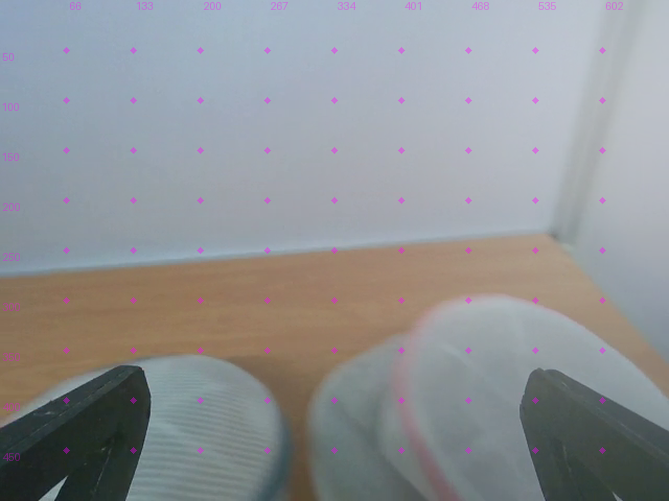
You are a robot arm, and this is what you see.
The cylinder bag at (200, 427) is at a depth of 225mm.
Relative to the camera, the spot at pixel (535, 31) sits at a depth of 442mm.
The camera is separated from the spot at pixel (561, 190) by 549mm.
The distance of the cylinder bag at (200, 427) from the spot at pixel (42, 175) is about 438mm.
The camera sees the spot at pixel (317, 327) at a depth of 429mm.
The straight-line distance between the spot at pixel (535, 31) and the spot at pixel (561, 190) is 210mm.
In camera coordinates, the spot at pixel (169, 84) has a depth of 449mm.
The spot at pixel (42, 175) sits 501mm from the camera.
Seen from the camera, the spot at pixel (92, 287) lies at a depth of 536mm.
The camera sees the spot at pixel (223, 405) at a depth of 241mm.
